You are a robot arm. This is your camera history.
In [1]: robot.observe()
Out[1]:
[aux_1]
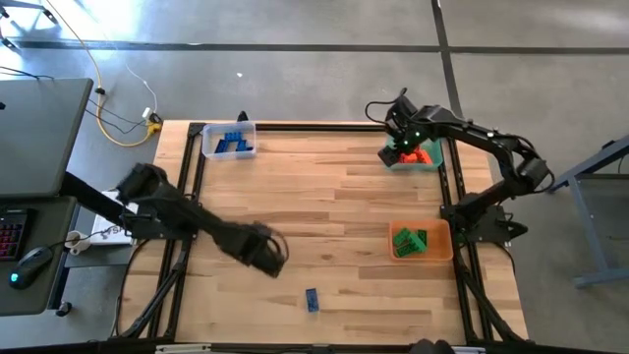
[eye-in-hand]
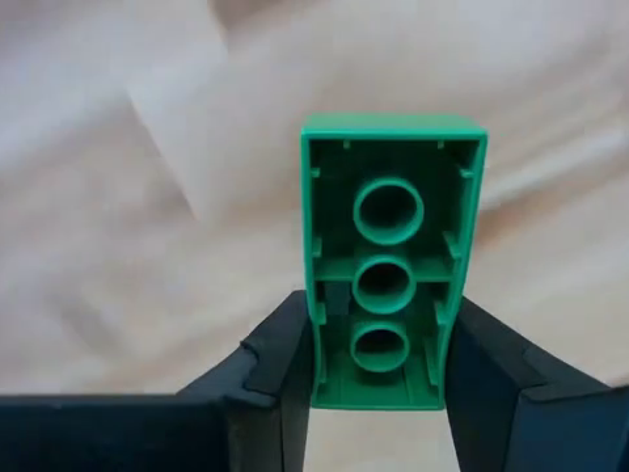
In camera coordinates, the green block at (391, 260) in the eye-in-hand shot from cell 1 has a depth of 3.2 in.
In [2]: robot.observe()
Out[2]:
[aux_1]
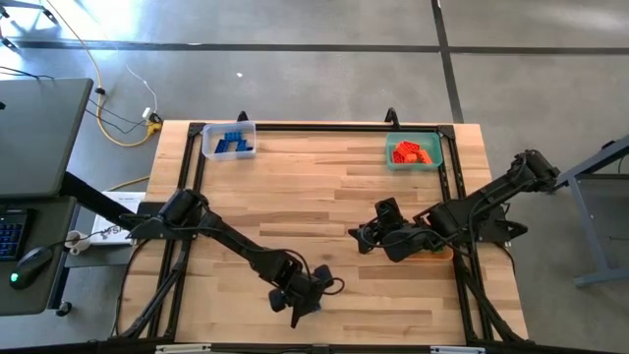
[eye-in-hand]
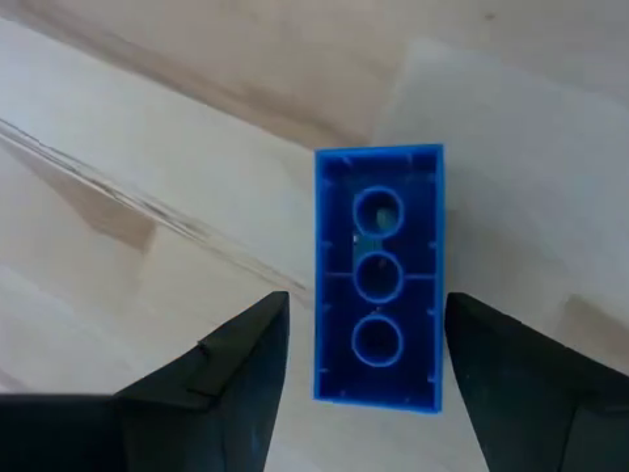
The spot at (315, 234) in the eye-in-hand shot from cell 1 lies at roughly 3.3 in from the camera.
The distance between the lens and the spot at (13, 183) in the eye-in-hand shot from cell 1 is 6.5 in.
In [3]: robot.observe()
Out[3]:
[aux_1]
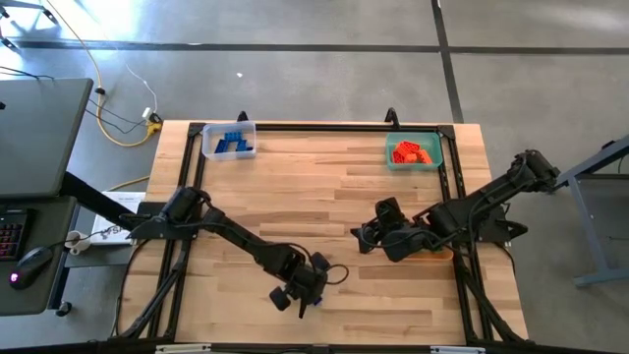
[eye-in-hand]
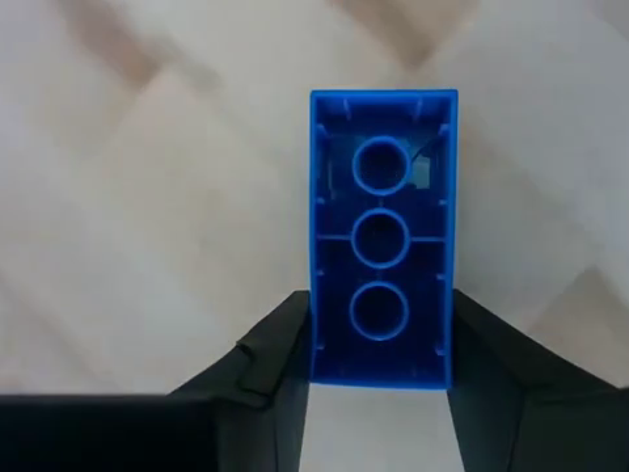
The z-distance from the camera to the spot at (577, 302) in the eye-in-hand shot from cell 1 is 6.5 in.
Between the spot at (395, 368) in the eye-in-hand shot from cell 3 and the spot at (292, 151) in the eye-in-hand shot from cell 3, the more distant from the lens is the spot at (292, 151) in the eye-in-hand shot from cell 3.
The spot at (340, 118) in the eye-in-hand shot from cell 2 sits 5.3 in from the camera.
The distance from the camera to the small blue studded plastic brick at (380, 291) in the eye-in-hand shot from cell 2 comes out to 3.8 in.
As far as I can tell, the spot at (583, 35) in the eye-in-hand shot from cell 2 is 4.4 in from the camera.
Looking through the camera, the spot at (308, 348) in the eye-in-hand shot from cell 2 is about 5.4 in away.
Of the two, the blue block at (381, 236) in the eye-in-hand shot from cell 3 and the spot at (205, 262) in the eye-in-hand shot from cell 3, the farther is the spot at (205, 262) in the eye-in-hand shot from cell 3.
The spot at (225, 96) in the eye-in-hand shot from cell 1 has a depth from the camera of 5.9 in.
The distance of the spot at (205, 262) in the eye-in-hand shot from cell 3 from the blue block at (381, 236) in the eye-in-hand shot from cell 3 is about 2.3 in.
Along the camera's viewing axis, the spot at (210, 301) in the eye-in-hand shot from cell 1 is 6.9 in out.
